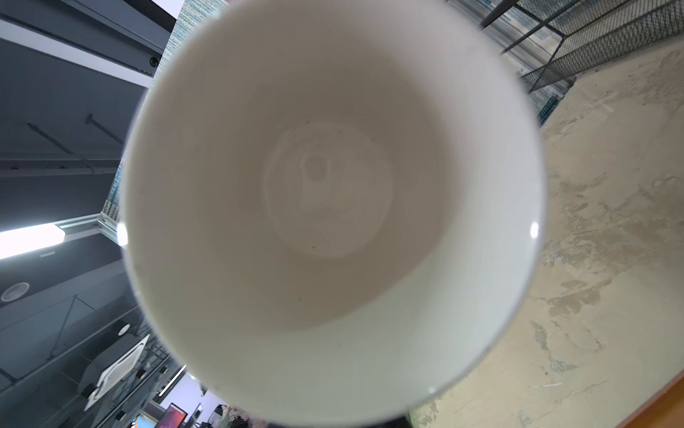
depth reading for the point at [621, 285]: 26 cm.
the point at [462, 387] distance to camera: 37 cm.
depth diff the point at [57, 240] - the point at [534, 19]: 14 cm.
spatial distance the point at [558, 112] to the point at [323, 337]: 71 cm.
the point at [560, 335] range from camera: 29 cm.
measured depth of the point at [323, 337]: 8 cm.
real distance the point at [621, 285] to the point at [560, 335]: 8 cm.
